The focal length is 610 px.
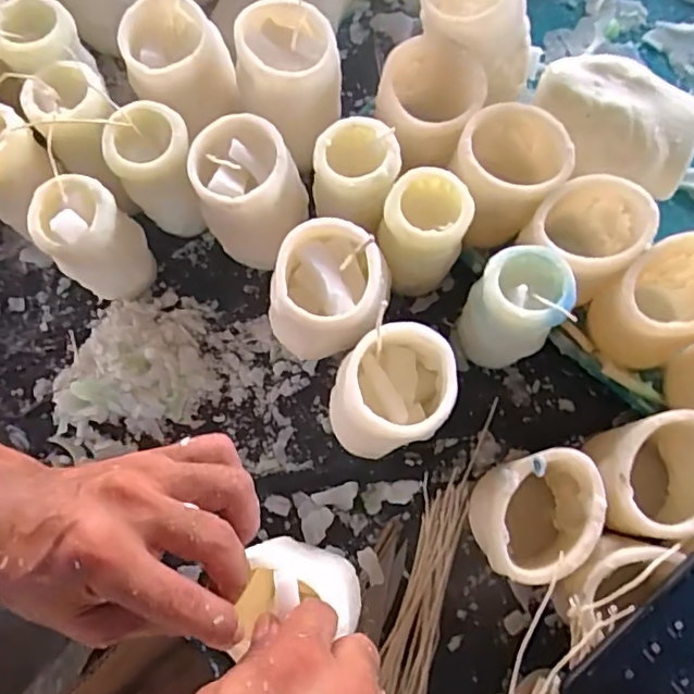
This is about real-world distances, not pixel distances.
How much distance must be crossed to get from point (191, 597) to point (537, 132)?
0.35m

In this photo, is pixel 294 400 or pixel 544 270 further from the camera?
pixel 294 400

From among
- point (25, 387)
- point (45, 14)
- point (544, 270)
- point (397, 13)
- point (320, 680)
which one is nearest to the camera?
point (320, 680)

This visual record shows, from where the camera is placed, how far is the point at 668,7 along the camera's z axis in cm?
50.5

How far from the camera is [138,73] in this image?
386mm

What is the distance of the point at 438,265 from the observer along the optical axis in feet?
1.29

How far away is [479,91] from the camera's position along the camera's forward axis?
402 millimetres

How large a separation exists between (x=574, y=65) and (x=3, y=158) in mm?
389

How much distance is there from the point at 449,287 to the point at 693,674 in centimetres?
28.1

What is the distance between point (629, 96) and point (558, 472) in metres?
0.27

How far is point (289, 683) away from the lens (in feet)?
0.72

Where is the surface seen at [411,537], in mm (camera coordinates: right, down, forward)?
(45, 132, 420)

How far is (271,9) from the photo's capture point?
392 mm

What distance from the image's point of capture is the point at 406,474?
1.391 feet

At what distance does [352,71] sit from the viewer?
1.729 ft

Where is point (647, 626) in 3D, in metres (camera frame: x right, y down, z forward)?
(0.155, 0.144, 0.312)

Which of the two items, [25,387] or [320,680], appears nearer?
[320,680]

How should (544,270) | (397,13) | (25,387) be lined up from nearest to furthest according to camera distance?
(544,270)
(25,387)
(397,13)

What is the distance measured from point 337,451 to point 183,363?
130mm

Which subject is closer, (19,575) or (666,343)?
(19,575)

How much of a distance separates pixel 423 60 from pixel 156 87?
0.18 meters

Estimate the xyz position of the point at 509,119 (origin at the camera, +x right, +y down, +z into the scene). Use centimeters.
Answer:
(10.7, -15.0, 39.8)

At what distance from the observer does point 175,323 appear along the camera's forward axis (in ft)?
1.47
